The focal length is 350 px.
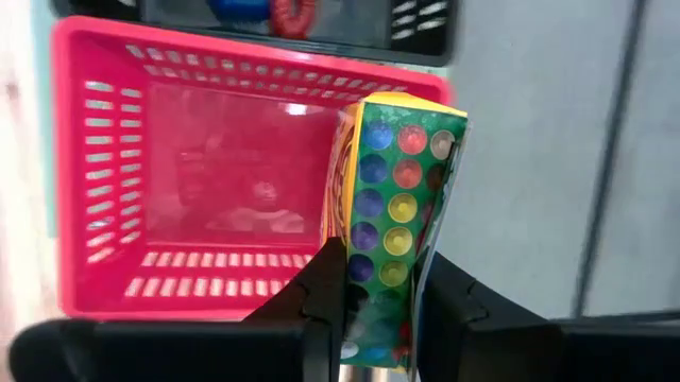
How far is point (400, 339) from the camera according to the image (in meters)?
0.090

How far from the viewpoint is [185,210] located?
0.191 metres

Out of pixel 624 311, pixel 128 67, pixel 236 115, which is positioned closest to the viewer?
pixel 128 67

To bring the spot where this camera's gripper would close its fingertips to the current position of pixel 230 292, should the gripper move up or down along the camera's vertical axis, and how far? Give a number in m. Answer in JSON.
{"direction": "down", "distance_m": 0.028}

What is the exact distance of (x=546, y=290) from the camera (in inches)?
57.74

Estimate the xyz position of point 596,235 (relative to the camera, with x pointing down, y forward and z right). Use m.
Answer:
(0.181, 1.471, 1.102)

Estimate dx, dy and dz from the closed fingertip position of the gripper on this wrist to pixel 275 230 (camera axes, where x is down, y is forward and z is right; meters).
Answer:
(0.004, 0.098, -0.050)

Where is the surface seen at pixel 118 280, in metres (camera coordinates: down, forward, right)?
(0.039, 0.153, -0.099)

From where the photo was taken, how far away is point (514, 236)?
1362mm

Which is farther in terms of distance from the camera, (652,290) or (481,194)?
(652,290)

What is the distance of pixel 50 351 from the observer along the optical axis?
1.38 inches

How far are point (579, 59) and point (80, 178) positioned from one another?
1.589 m

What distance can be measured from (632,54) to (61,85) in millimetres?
1796

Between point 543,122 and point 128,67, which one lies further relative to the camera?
point 543,122

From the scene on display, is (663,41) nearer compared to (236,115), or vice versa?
(236,115)

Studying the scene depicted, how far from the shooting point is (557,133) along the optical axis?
1312 mm

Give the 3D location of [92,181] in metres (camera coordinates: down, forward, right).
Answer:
(-0.004, 0.137, -0.099)

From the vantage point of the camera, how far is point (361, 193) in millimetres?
86

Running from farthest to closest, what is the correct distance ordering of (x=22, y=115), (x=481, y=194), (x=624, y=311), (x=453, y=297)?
(x=624, y=311)
(x=481, y=194)
(x=22, y=115)
(x=453, y=297)

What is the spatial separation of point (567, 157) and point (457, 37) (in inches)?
57.53

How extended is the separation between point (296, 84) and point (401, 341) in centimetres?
12.6

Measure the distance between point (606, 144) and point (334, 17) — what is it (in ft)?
5.293

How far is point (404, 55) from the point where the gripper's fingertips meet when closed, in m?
0.094

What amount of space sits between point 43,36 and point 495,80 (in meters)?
1.242

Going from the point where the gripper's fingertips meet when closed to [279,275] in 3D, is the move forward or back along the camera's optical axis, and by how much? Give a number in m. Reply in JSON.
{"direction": "forward", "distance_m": 0.071}

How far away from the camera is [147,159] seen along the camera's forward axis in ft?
0.585

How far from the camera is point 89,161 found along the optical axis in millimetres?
134
